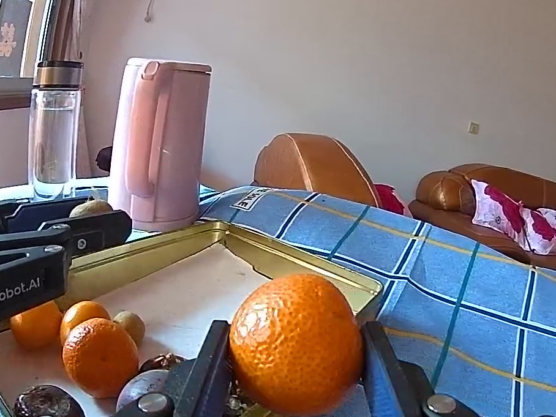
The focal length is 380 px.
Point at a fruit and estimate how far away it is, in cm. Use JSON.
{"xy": [294, 341], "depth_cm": 9.8}
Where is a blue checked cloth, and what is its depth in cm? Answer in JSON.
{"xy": [528, 346], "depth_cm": 30.8}
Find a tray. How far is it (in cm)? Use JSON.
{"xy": [188, 277], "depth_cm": 35.1}
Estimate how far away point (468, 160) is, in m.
2.727
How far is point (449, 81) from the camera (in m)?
2.513
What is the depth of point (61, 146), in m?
0.372
